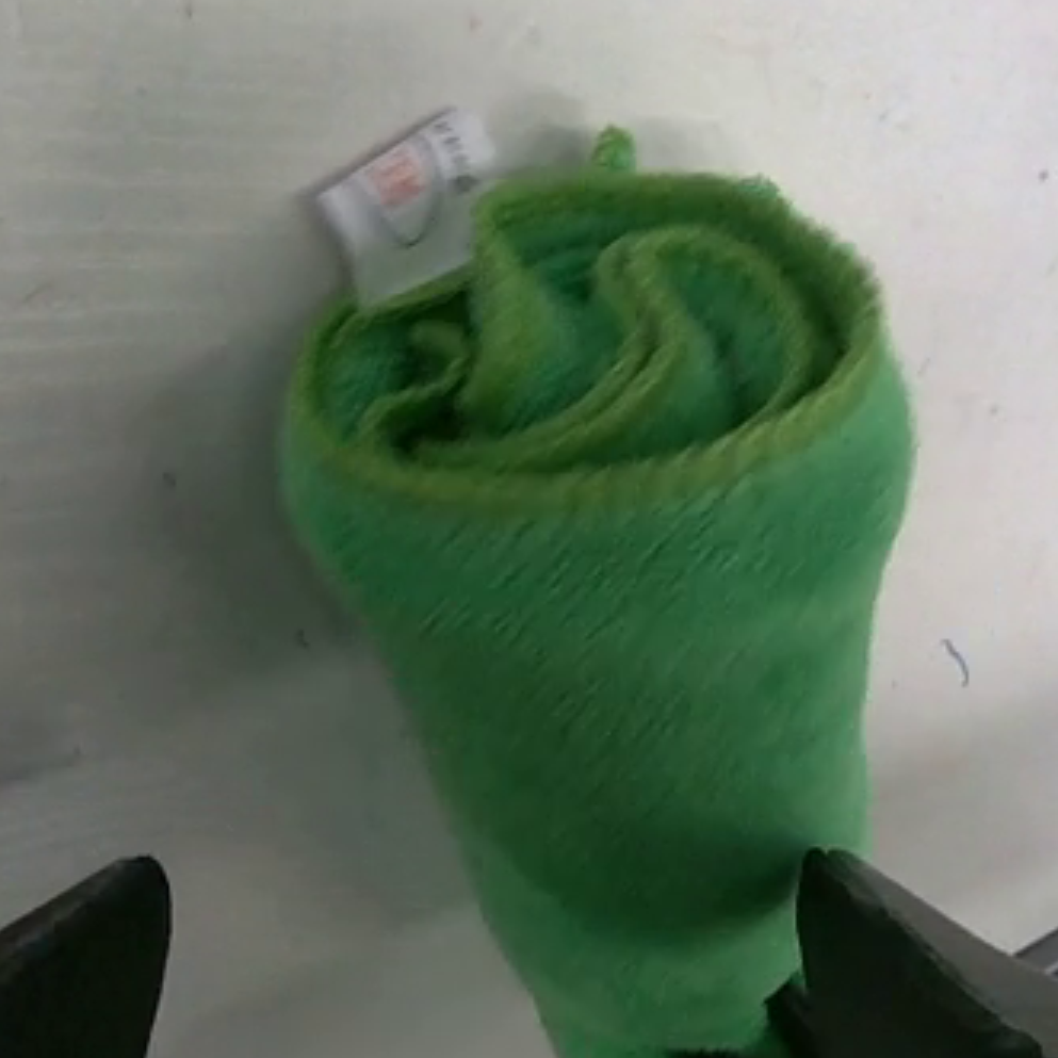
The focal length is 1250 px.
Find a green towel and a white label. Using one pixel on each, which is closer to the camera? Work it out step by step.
Green towel: pixel (602, 468), depth: about 12.7 cm
White label: pixel (394, 212), depth: about 16.0 cm
Depths: 12.7 < 16.0
Answer: green towel
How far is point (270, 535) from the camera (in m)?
0.170
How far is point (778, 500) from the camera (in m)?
0.126
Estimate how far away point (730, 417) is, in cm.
13.6
